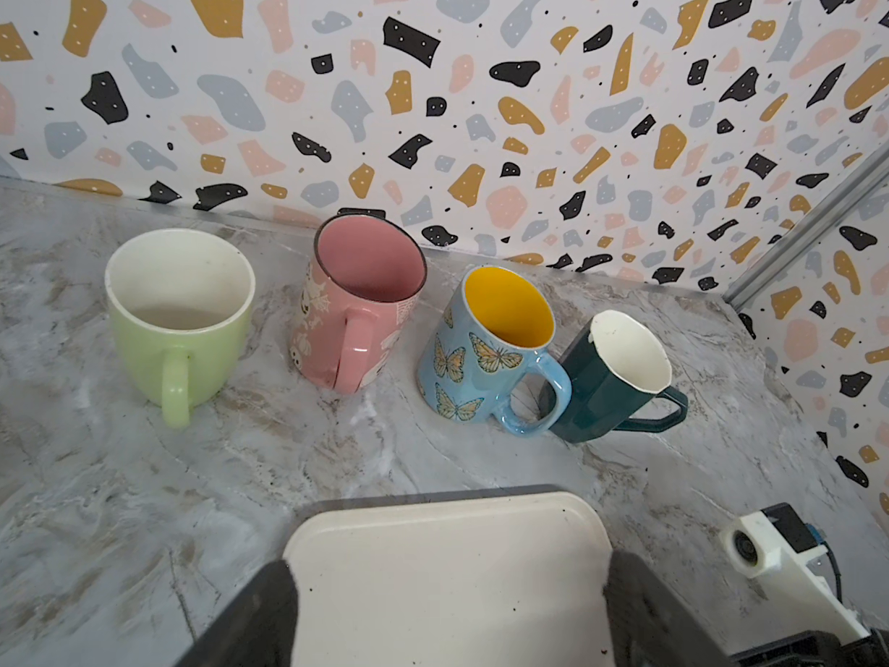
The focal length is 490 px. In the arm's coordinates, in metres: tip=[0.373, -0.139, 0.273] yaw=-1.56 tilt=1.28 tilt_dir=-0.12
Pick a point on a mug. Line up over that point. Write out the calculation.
Mug: pixel (470, 362)
Spot straight below the gripper: below the picture
Offset right in the picture ≈ 0.092 m
Offset up in the picture ≈ 0.218 m
Picture right, in the arm's axes = (cos(yaw), sin(yaw)) = (cos(-1.56), sin(-1.56)) = (0.011, -1.000)
Picture up, in the arm's axes = (-sin(yaw), cos(yaw)) = (1.000, 0.011)
Move = offset right · picture right + offset up · picture up = 0.092 · (0.011, -1.000) + 0.218 · (1.000, 0.011) = (0.219, -0.090) m
New position = tip + move = (0.373, -0.139) + (0.219, -0.090) = (0.592, -0.229) m
Length of the move = √(0.219² + (-0.090)²) = 0.237 m
Lined up already (within 0.02 m)? 0.237 ≥ 0.02, so no
